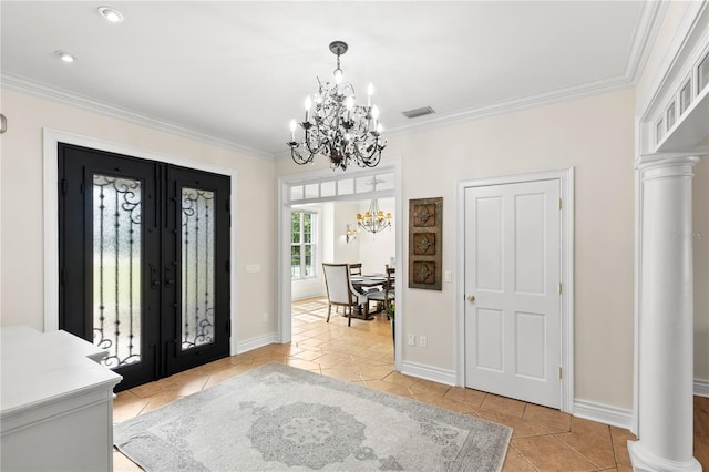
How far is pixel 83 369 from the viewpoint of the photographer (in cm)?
168

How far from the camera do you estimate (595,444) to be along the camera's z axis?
2475mm

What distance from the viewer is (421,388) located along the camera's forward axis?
3455 mm

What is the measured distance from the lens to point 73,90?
3.00 meters

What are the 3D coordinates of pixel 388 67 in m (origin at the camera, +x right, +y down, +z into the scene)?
(0.25, -1.27, 2.60)

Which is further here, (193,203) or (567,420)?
(193,203)

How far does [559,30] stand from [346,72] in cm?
145

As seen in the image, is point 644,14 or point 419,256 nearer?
point 644,14

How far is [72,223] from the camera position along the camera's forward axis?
10.2ft

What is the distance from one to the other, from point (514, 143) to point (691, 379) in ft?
7.07

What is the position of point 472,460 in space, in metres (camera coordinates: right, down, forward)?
(0.78, 1.49, 2.29)

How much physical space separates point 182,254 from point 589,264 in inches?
161

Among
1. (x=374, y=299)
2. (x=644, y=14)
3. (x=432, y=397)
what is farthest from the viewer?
(x=374, y=299)

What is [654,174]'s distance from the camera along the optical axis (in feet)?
7.04

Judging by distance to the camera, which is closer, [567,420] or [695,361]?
[567,420]

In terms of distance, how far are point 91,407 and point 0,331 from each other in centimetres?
162

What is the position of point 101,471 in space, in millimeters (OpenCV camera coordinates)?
(-1142, 1062, 1555)

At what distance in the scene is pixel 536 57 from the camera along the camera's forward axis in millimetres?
2469

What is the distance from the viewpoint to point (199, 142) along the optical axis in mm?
4184

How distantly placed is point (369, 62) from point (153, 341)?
3.50 meters

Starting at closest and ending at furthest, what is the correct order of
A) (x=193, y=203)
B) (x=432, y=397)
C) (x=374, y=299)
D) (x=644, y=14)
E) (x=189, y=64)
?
1. (x=644, y=14)
2. (x=189, y=64)
3. (x=432, y=397)
4. (x=193, y=203)
5. (x=374, y=299)

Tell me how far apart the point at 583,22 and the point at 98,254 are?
4252mm

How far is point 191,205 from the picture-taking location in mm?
4078
